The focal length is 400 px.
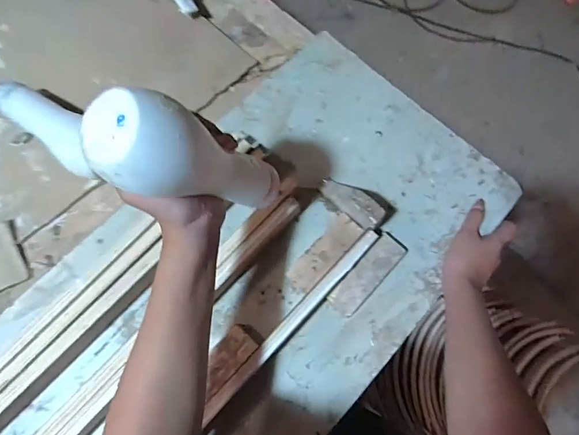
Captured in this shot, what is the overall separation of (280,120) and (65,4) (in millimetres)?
351

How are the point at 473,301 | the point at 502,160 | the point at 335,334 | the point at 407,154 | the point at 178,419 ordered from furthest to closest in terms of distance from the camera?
1. the point at 502,160
2. the point at 407,154
3. the point at 335,334
4. the point at 473,301
5. the point at 178,419

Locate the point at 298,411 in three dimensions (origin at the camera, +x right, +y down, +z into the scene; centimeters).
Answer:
(1.0, 20.5, 42.1)

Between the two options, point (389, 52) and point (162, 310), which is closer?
point (162, 310)

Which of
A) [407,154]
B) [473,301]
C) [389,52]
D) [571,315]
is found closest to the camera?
[473,301]

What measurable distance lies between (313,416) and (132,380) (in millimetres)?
201

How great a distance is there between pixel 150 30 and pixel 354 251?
41.7cm

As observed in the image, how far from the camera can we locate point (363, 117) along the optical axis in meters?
0.512

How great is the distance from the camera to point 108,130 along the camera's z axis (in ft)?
0.810

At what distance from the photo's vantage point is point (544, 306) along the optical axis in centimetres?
126.0

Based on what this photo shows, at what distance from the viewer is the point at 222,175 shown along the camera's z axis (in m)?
0.288

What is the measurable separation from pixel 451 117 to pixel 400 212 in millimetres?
1194

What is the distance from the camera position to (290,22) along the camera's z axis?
58.8cm

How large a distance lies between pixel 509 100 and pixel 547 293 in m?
0.695

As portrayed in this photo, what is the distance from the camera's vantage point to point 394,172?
0.489 m

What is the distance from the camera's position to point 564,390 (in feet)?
3.707

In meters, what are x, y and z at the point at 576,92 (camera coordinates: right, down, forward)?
(1.038, -0.454, 1.350)

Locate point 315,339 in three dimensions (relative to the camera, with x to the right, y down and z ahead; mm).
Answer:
(30, 135, 442)

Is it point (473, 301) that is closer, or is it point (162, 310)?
point (162, 310)

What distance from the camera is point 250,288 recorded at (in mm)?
461

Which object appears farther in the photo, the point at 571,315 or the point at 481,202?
the point at 571,315

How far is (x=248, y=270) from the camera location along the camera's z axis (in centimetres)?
46.8

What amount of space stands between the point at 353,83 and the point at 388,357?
1.129 ft
